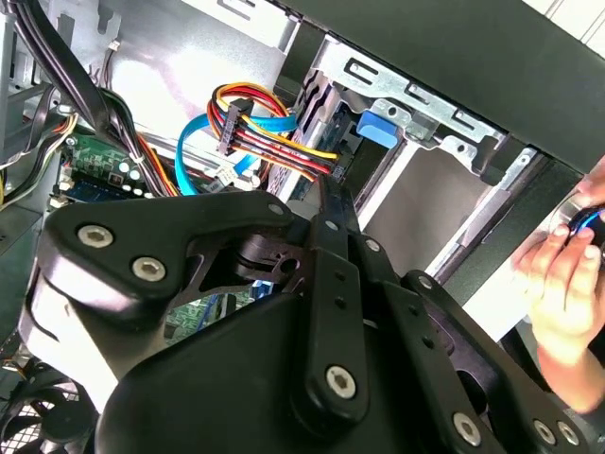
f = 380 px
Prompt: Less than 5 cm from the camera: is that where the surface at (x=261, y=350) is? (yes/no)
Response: No

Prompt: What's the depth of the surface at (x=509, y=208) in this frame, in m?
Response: About 0.159 m

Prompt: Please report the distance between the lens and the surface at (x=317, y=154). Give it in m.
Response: About 0.158 m

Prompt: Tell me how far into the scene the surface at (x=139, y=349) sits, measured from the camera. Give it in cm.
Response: About 6.8 cm

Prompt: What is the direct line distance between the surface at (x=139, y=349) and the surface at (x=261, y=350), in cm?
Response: About 2.2 cm

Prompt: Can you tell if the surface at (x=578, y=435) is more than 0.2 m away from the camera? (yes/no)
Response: No

